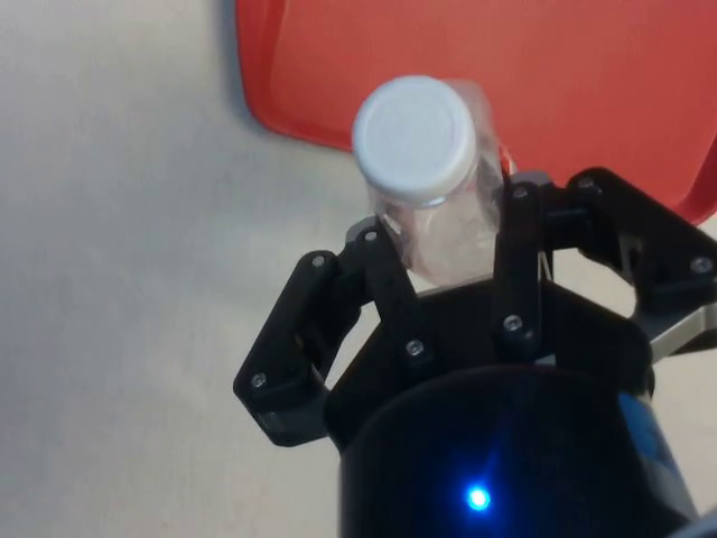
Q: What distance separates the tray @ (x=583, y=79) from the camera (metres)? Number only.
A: 0.452
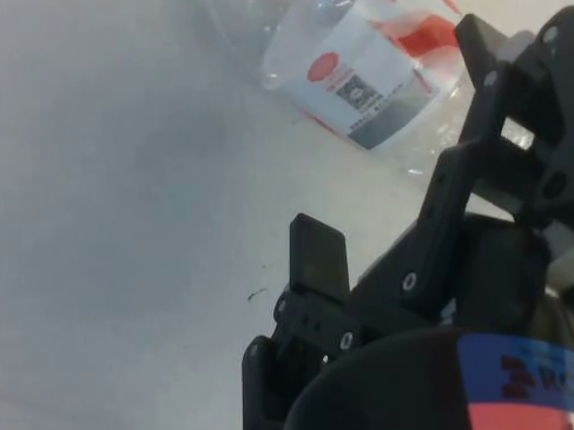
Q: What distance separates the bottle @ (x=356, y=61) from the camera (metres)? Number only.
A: 0.250
